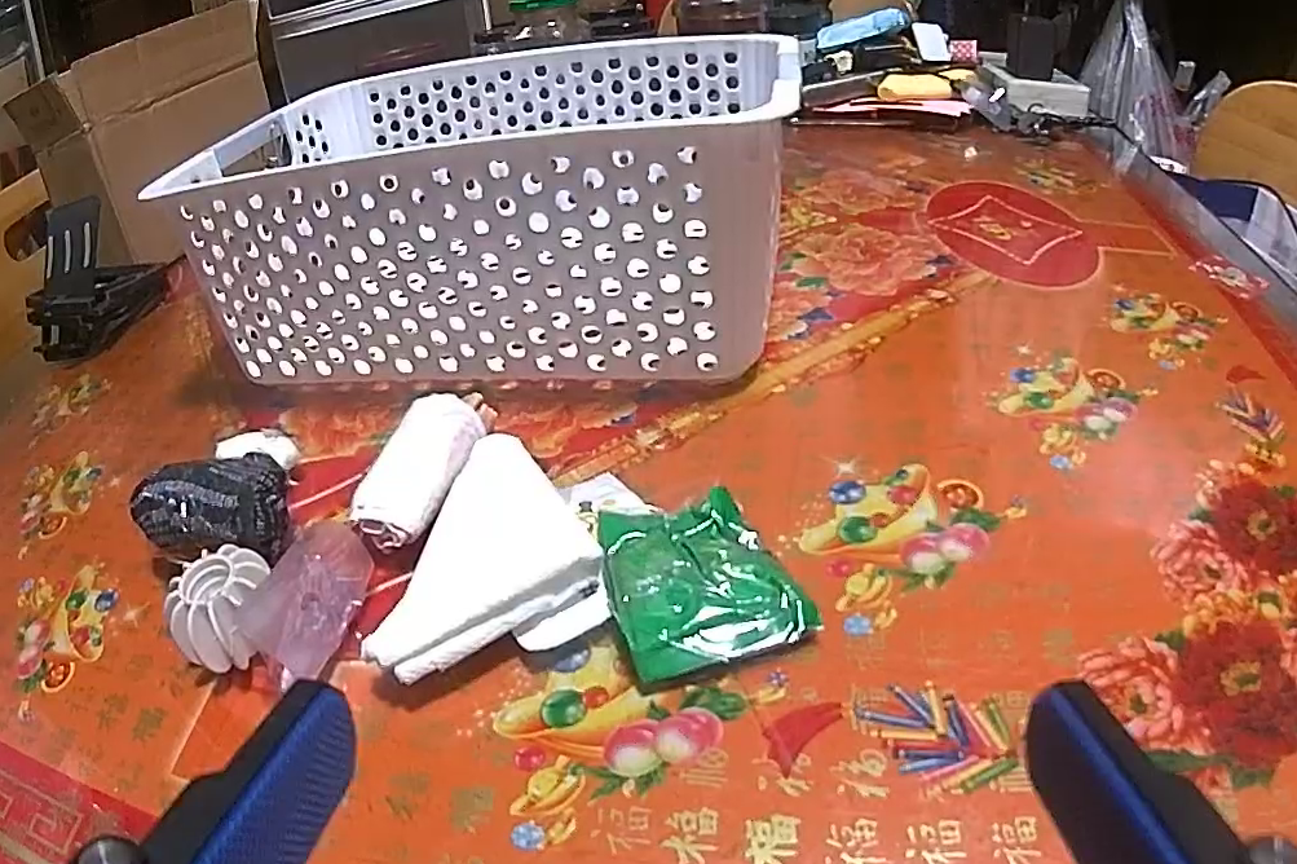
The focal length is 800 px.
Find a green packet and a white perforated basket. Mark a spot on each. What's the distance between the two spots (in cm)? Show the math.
Green packet: at (696, 590), depth ~ 23.7 cm
White perforated basket: at (573, 210), depth ~ 27.9 cm
Gap across the image ~ 13.7 cm
Depth gap = 27.9 - 23.7 = 4.2 cm
Total distance = sqrt(gap across the image**2 + depth gap**2) = sqrt(13.7**2 + 4.2**2) = 14.3 cm
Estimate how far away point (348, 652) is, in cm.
24.3
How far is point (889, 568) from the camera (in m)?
0.26
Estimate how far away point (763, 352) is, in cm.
36.9
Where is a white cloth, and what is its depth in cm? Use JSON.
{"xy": [508, 555], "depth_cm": 23.5}
